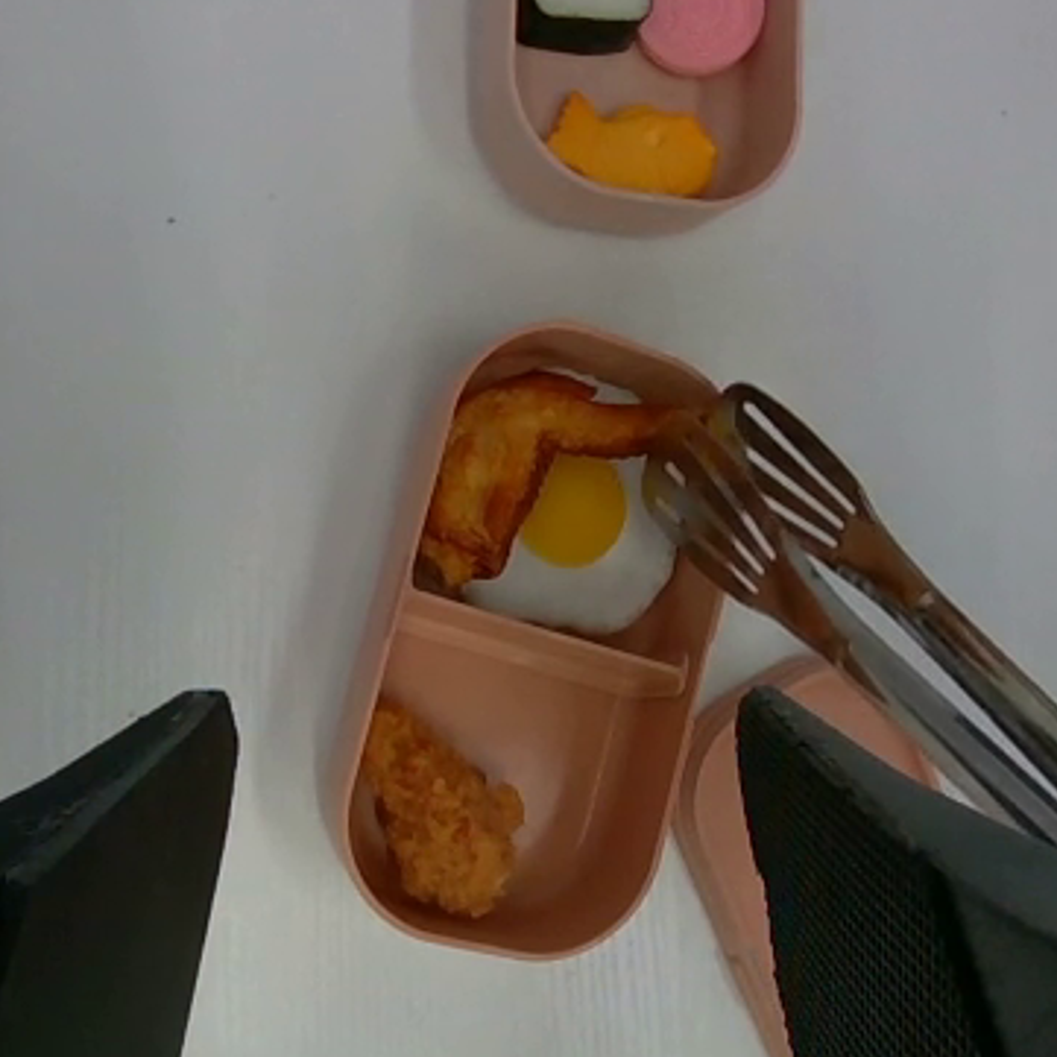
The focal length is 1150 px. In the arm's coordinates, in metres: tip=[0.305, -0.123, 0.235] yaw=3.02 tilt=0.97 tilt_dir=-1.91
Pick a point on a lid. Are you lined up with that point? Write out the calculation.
Lid: pixel (710, 824)
Spot straight below the gripper: (268, 676)
Gap right in the image ≈ 0.153 m
Gap up in the image ≈ -0.053 m
Image right, in the arm's axes = (cos(yaw), sin(yaw)) = (cos(3.02), sin(3.02)) = (-0.993, 0.121)
Image up, in the arm's axes = (-sin(yaw), cos(yaw)) = (-0.121, -0.993)
Move = gap right × image right + gap up × image up = 0.153 × (-0.993, 0.121) + (-0.053) × (-0.121, -0.993) = (-0.146, 0.071) m
Target = tip + move = (0.305, -0.123) + (-0.146, 0.071) = (0.159, -0.052) m
Distance to move = √((-0.146)² + 0.071²) = 0.162 m
Lined up (within 0.02 m)? 0.162 ≥ 0.02, so no
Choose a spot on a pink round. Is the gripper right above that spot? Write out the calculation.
Pink round: pixel (704, 24)
Spot straight below the gripper: (268, 676)
Gap right in the image ≈ 0.138 m
Gap up in the image ≈ 0.216 m
Image right, in the arm's axes = (cos(yaw), sin(yaw)) = (cos(3.02), sin(3.02)) = (-0.993, 0.121)
Image up, in the arm's axes = (-sin(yaw), cos(yaw)) = (-0.121, -0.993)
Move = gap right × image right + gap up × image up = 0.138 × (-0.993, 0.121) + 0.216 × (-0.121, -0.993) = (-0.163, -0.198) m
Target = tip + move = (0.305, -0.123) + (-0.163, -0.198) = (0.142, -0.321) m
Distance to move = √((-0.163)² + (-0.198)²) = 0.256 m
Lined up (within 0.02 m)? 0.256 ≥ 0.02, so no
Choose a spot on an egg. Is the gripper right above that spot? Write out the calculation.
Egg: pixel (592, 560)
Spot straight below the gripper: (268, 676)
Gap right in the image ≈ 0.104 m
Gap up in the image ≈ 0.037 m
Image right, in the arm's axes = (cos(yaw), sin(yaw)) = (cos(3.02), sin(3.02)) = (-0.993, 0.121)
Image up, in the arm's axes = (-sin(yaw), cos(yaw)) = (-0.121, -0.993)
Move = gap right × image right + gap up × image up = 0.104 × (-0.993, 0.121) + 0.037 × (-0.121, -0.993) = (-0.108, -0.024) m
Target = tip + move = (0.305, -0.123) + (-0.108, -0.024) = (0.197, -0.147) m
Distance to move = √((-0.108)² + (-0.024)²) = 0.111 m
Lined up (within 0.02 m)? 0.111 ≥ 0.02, so no
